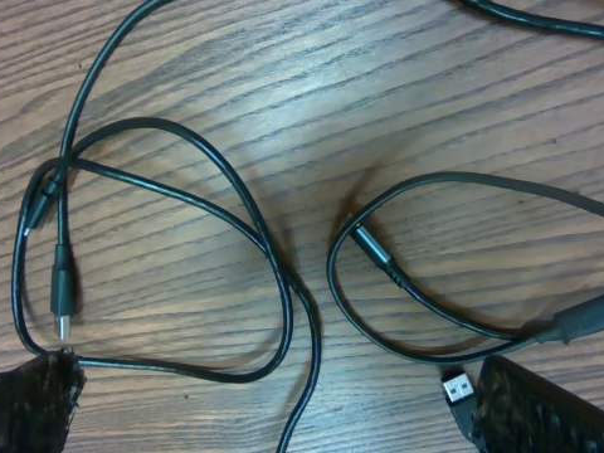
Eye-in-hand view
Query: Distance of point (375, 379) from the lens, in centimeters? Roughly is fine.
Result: The depth is 21 centimeters.
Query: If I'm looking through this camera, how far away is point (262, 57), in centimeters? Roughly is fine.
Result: Point (262, 57) sits about 18 centimeters away.
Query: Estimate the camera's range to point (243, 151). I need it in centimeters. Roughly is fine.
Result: Depth: 19 centimeters.
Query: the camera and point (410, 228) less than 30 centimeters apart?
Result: Yes
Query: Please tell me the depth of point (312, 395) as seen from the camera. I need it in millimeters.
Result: Looks like 218 millimeters.
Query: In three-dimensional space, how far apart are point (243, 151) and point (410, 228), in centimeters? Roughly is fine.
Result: 9 centimeters or so.
